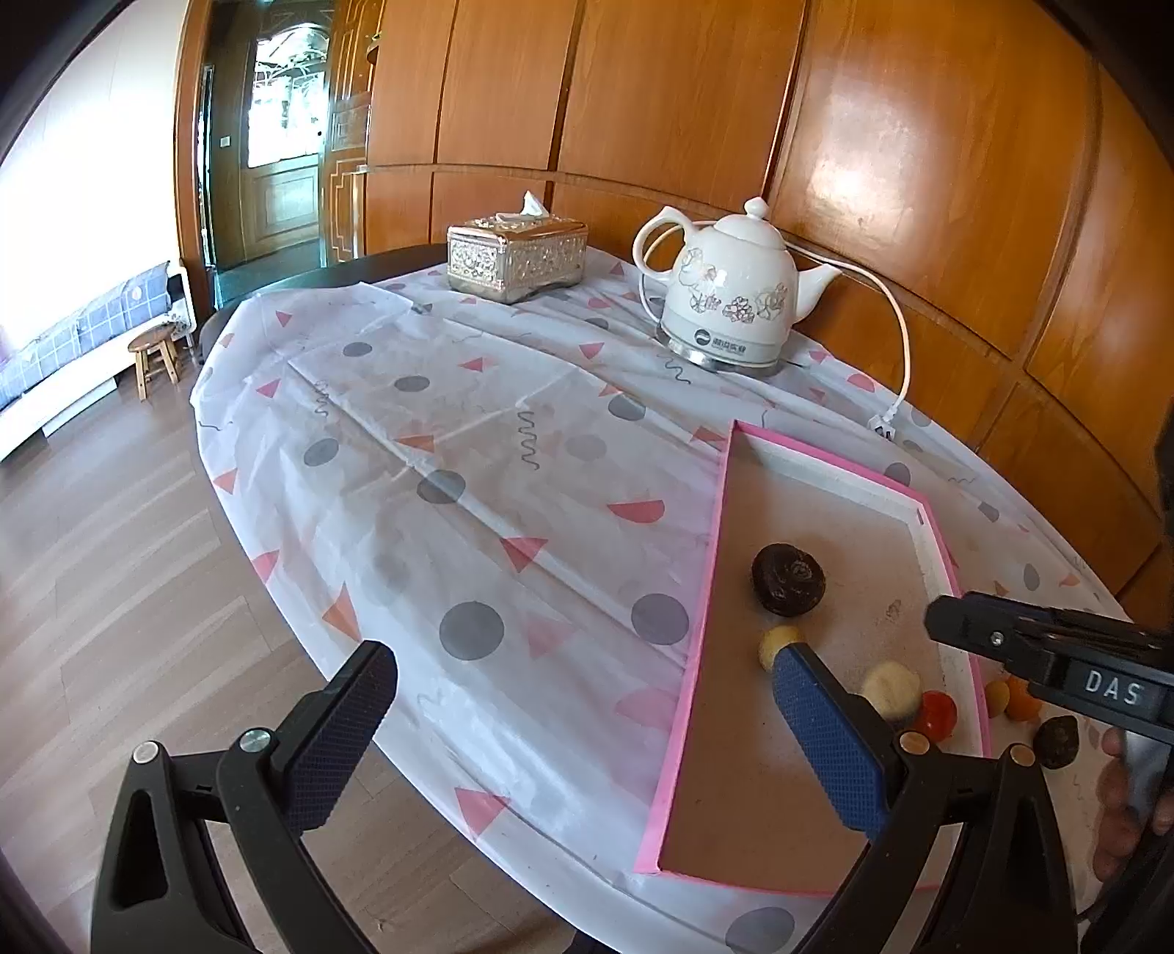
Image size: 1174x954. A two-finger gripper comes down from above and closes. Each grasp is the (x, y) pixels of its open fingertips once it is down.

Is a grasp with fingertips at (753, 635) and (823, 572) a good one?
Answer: Yes

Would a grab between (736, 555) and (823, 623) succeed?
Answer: Yes

